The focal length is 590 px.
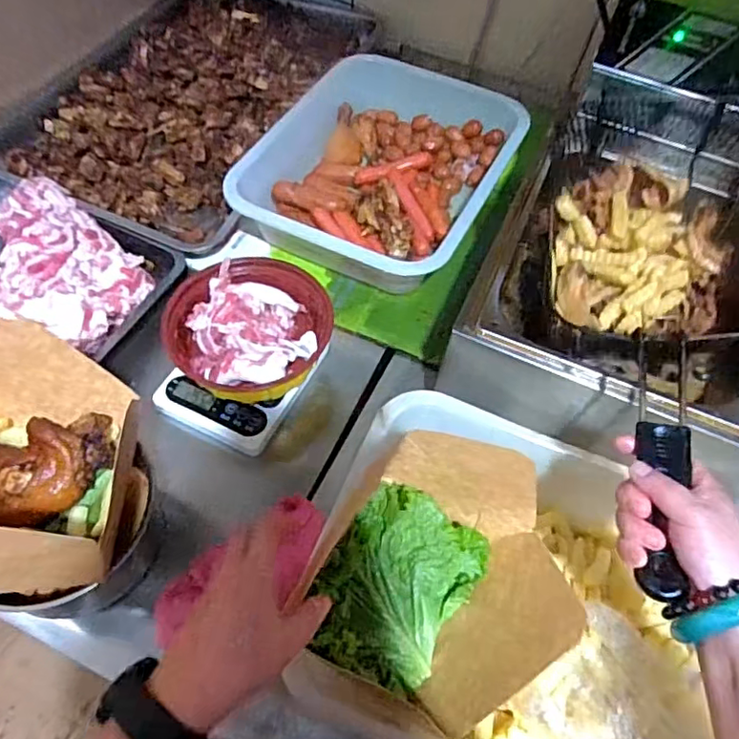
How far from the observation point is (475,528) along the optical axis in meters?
0.529

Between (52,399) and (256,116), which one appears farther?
(256,116)

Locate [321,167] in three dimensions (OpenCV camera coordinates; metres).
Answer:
(-0.069, -0.289, 0.851)

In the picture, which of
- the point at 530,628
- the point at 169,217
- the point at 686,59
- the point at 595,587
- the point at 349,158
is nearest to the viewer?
the point at 530,628

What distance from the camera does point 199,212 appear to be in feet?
2.620

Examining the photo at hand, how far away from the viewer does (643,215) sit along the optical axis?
580mm

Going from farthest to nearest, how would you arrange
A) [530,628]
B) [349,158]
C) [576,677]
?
[349,158] → [576,677] → [530,628]

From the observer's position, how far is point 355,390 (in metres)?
0.700

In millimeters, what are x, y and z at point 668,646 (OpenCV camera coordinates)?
(242, 224, 480)

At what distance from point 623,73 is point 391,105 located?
36.4 cm

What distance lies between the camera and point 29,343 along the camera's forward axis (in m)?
0.460

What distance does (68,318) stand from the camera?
2.057ft

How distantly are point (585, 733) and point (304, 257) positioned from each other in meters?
0.588

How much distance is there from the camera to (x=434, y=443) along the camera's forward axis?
1.607ft

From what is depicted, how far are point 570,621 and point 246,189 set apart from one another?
59.7 centimetres

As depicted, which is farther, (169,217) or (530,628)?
(169,217)

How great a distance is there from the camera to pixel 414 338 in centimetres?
72.2

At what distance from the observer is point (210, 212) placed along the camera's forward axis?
0.801 m

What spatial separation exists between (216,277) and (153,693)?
17.59 inches

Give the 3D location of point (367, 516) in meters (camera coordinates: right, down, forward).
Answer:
(-0.002, 0.119, 0.481)

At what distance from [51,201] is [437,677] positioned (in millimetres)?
634

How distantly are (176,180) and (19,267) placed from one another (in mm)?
254

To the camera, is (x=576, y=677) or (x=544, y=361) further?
(x=544, y=361)
